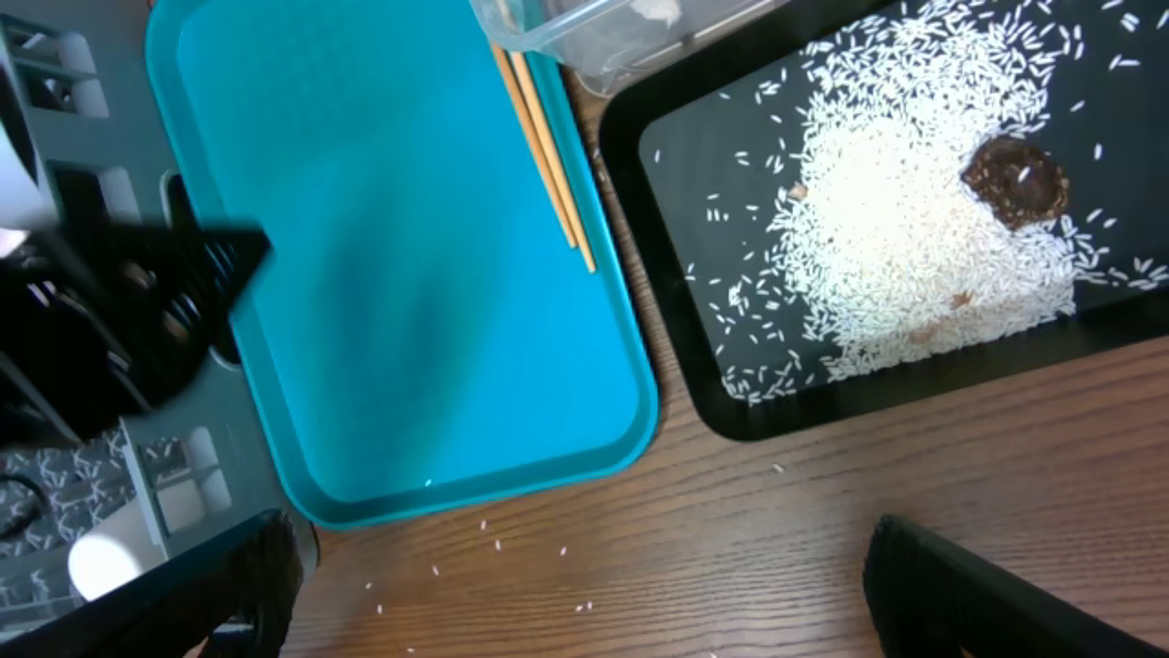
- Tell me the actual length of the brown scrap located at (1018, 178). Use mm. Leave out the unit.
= 44
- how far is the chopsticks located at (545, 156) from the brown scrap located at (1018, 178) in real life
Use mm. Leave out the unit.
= 230
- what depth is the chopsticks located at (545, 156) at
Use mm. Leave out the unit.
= 342
